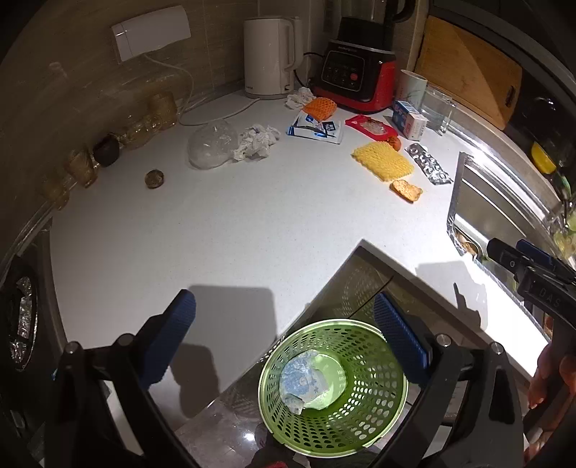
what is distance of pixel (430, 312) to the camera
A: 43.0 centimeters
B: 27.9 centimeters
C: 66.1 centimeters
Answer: B
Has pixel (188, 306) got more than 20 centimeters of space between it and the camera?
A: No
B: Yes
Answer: A
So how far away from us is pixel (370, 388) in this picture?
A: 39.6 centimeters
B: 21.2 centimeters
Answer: A
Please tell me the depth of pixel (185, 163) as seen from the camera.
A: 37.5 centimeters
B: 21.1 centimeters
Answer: A
